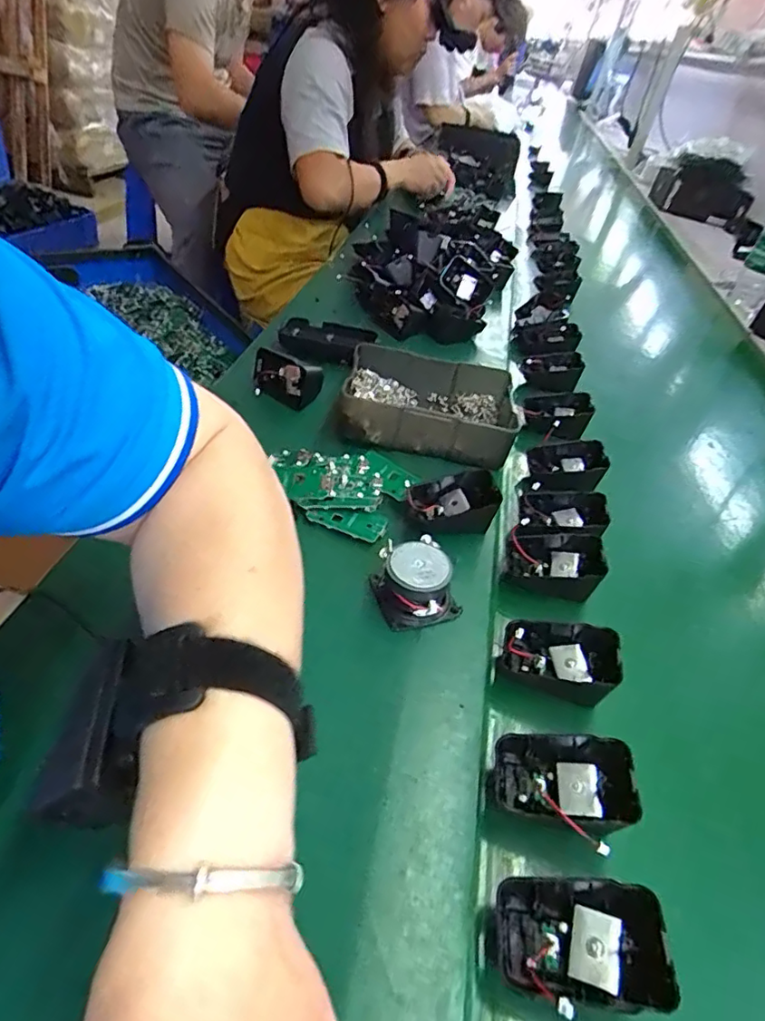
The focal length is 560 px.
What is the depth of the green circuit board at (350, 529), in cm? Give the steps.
Edge pixels: (304, 517), (388, 522)
Physical size ≈ 6.6 cm
Apparent size = √((388 − 304)² + (522 − 517)²) = 84 px
Distance from the camera = focal length × physical size ÷ apparent size = 560 × 6.6 ÷ 84 = 44.0 cm
